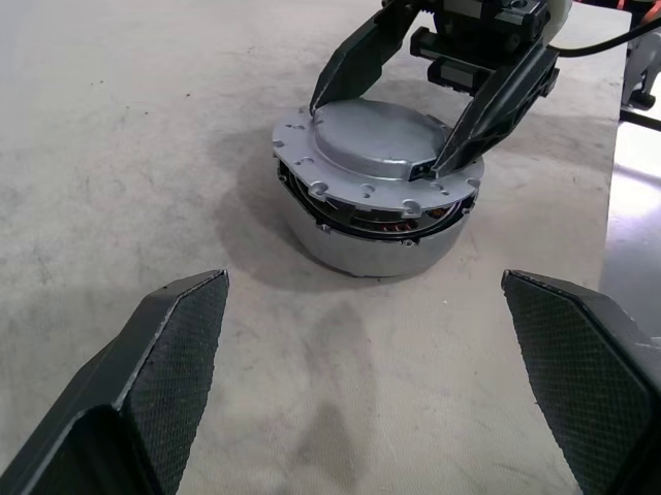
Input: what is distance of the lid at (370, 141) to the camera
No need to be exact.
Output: 17 cm
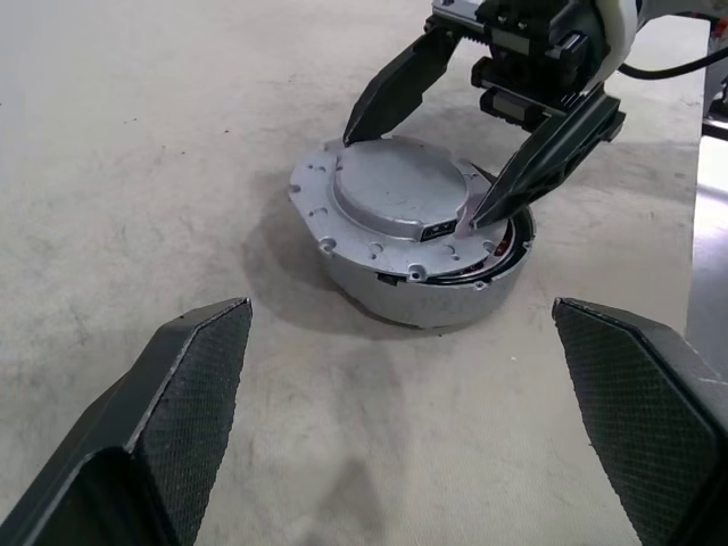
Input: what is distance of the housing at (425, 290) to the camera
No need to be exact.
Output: 17 cm
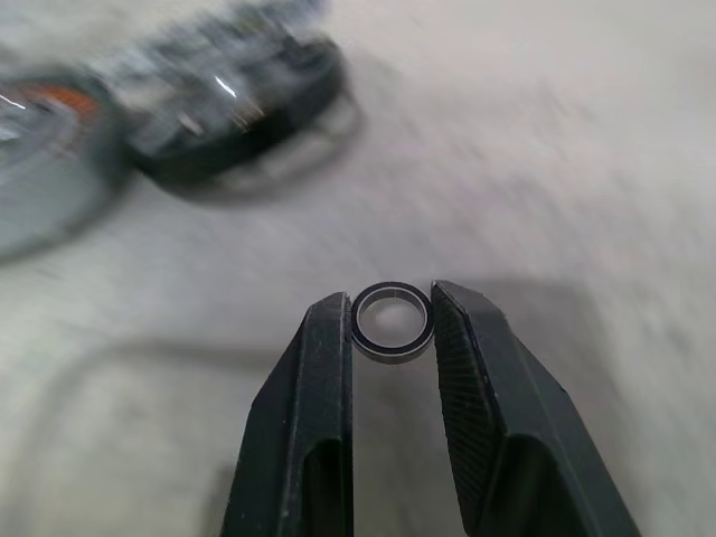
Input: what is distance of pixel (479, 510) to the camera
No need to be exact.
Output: 6 cm
